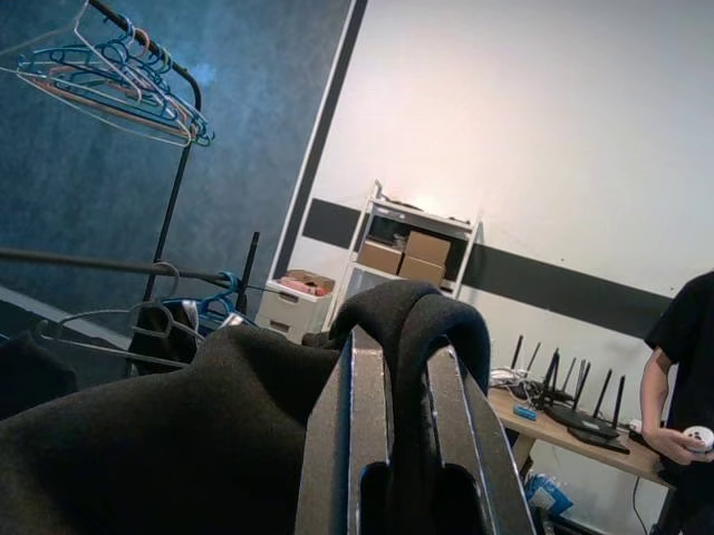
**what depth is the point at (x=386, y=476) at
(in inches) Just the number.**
2.7

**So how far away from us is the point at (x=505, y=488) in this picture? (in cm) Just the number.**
6.6

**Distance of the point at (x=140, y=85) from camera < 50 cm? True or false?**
False

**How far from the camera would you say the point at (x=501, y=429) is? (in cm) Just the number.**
7.5

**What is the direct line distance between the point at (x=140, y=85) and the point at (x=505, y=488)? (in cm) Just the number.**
114.4

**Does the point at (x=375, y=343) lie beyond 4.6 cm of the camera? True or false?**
True

